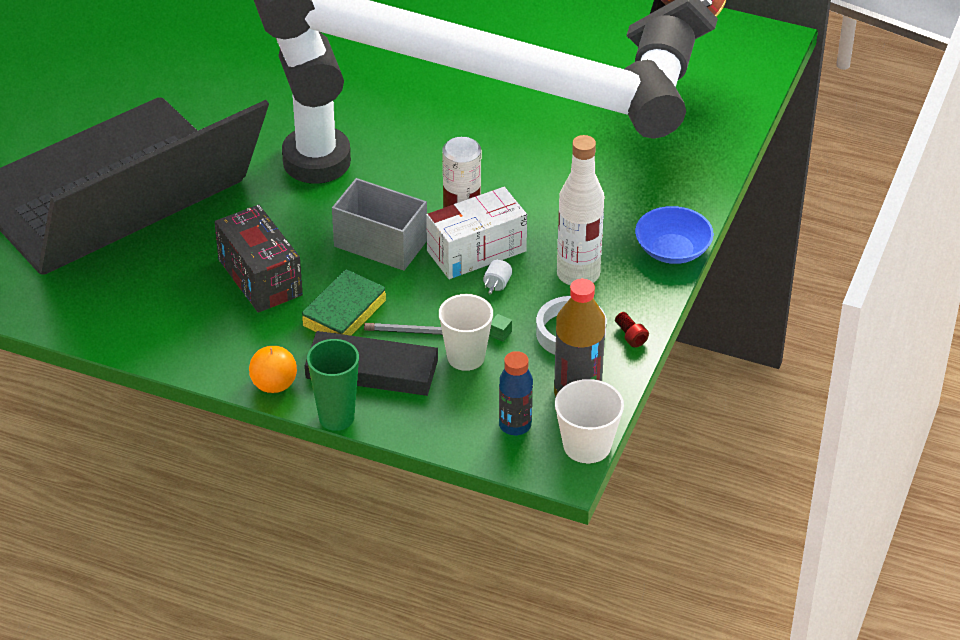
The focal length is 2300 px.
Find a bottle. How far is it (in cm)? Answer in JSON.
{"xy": [580, 217], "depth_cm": 305.0}
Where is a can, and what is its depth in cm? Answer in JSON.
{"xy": [461, 170], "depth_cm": 313.5}
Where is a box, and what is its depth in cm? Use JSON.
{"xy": [476, 232], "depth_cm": 311.4}
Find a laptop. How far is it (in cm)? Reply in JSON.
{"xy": [124, 187], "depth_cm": 306.0}
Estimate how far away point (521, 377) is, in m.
2.878
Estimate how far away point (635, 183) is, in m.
3.292
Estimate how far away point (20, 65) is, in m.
3.483
